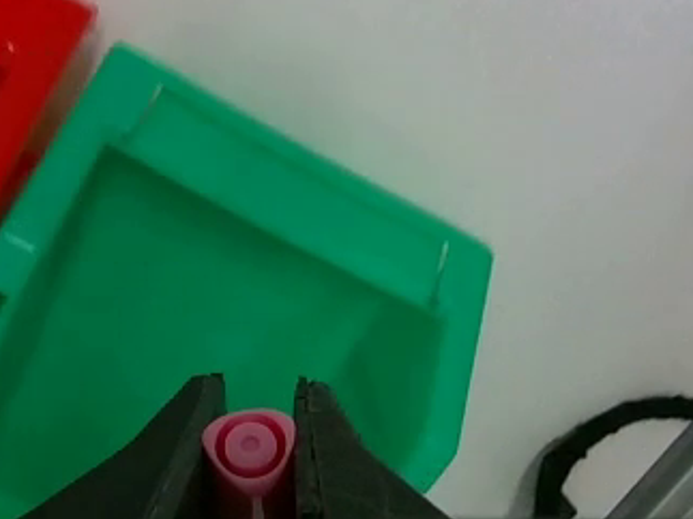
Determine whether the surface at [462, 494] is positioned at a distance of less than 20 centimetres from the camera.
Nope.
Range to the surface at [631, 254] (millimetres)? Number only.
280
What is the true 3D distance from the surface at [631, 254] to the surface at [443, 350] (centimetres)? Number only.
9.3
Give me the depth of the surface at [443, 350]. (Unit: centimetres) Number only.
22.2
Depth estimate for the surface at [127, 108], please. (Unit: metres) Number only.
0.207
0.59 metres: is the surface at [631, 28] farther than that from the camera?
Nope.
